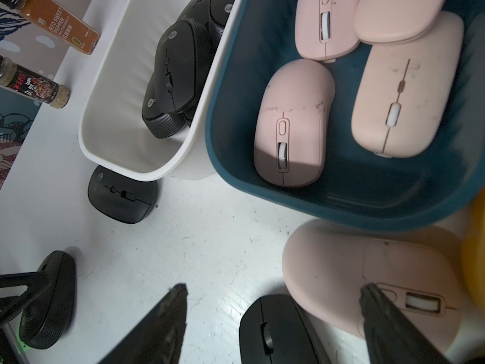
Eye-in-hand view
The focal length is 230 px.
Prompt: Which half of a non-mirrored copy of this photo contains the part of the blue bin located at (371,191), right or left?
Options: right | left
Response: right

Prompt: If you guide a person facing the camera toward the white storage box located at (118,142) by clock directions, with 12 straight ahead, is it closer to 9 o'clock or 3 o'clock?
Options: 3 o'clock | 9 o'clock
Response: 3 o'clock

Prompt: If the frame stays fixed, which way must the picture move to put the blue bin located at (371,191) in the centre, left or right?
Options: left | right
Response: left

